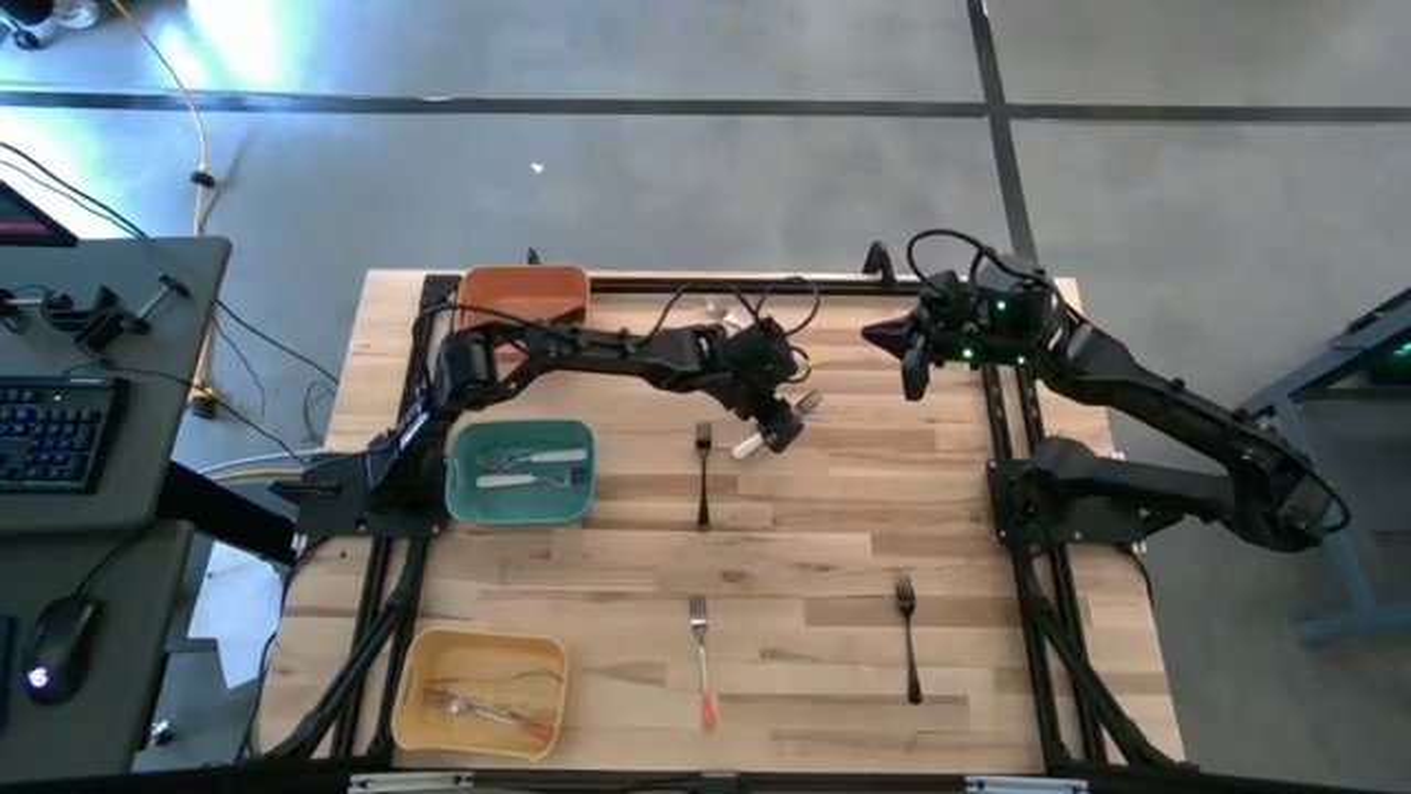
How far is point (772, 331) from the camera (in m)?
0.89
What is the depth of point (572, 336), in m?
0.78
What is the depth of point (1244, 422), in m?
0.68
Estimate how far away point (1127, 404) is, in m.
0.73
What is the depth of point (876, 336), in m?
0.88
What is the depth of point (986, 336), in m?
0.80
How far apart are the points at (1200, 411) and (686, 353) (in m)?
0.54
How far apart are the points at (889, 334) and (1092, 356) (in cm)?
22.3
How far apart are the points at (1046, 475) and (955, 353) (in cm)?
22.2
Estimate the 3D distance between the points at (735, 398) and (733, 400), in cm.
0.5
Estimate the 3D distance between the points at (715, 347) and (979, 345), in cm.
31.2
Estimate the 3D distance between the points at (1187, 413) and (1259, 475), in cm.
8.3
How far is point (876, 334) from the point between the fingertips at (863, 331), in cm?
2.5
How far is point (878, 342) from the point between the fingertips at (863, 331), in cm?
2.7
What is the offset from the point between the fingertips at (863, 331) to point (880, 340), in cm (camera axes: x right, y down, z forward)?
1.8, 1.3, -2.0
